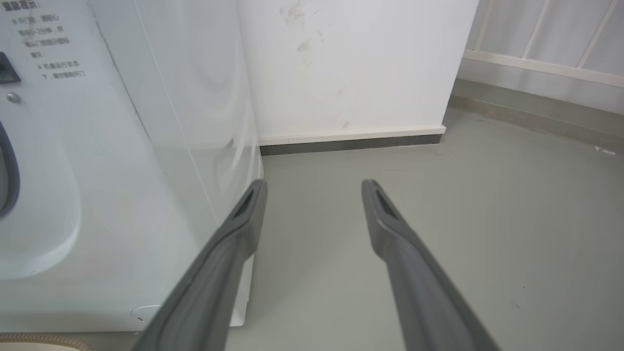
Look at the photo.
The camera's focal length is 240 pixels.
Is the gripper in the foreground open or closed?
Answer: The gripper is open.
The white wall at [351, 64] from the pale railing at [536, 64], distance, in millimetres? Leave out the unit.
Answer: 1014
Which object, the spot at [487, 90] or the white wall at [351, 64], has more distance to the camera?
Answer: spot at [487, 90]
Depth of the pale railing at [536, 64] from the viewer, in millimetres? Leave out the unit.
Answer: 1082
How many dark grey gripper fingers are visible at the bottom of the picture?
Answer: There are two dark grey gripper fingers visible.
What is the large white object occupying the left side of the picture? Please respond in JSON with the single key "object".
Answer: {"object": "washing machine"}
